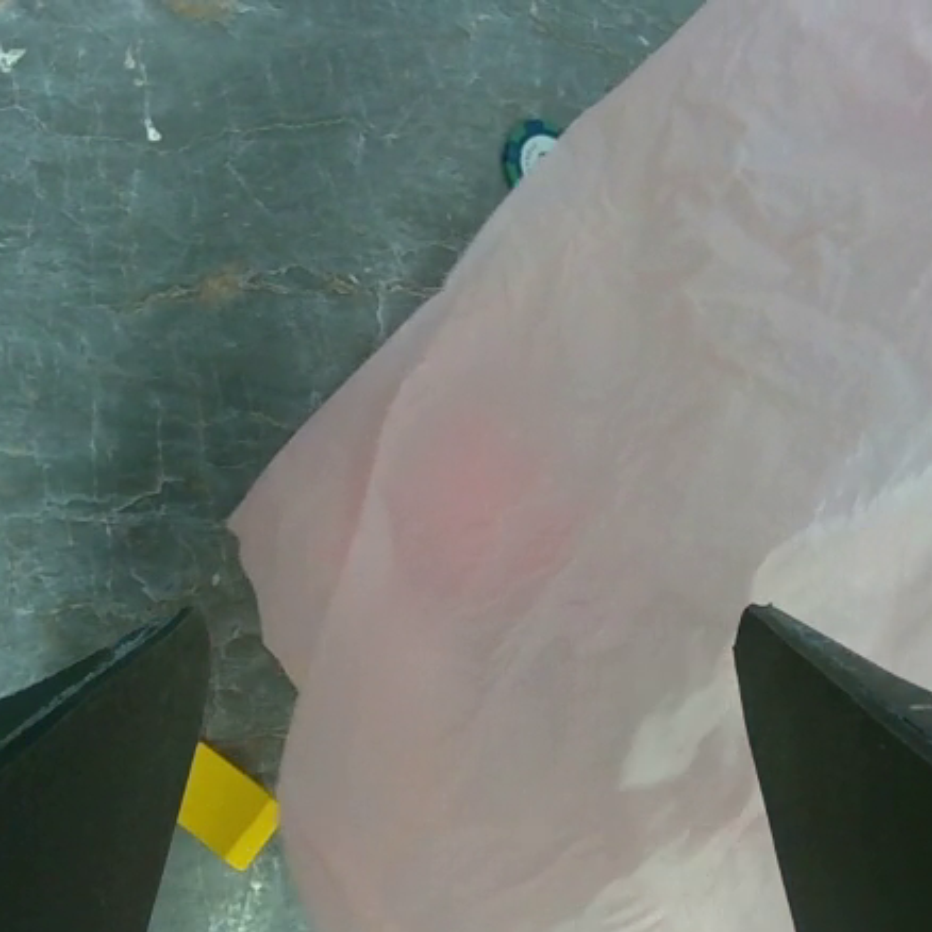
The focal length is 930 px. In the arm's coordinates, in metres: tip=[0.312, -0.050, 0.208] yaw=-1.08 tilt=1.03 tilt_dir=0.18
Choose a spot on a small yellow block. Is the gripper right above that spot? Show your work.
Small yellow block: at (226, 805)
Going straight down, the gripper lands at: (214, 604)
Gap right in the picture ~ 0.001 m
Gap up in the picture ~ -0.066 m
Picture right, in the arm's axes = (cos(yaw), sin(yaw)) = (cos(-1.08), sin(-1.08)) = (0.471, -0.882)
Picture up, in the arm's axes = (-sin(yaw), cos(yaw)) = (0.882, 0.471)
Move = gap right * picture right + gap up * picture up = 0.001 * (0.471, -0.882) + (-0.066) * (0.882, 0.471) = (-0.058, -0.032) m
New position = tip + move = (0.312, -0.050) + (-0.058, -0.032) = (0.254, -0.082) m
Distance to move = sqrt((-0.058)**2 + (-0.032)**2) = 0.066 m
Lined up (within 0.02 m)? 0.066 >= 0.02, so no
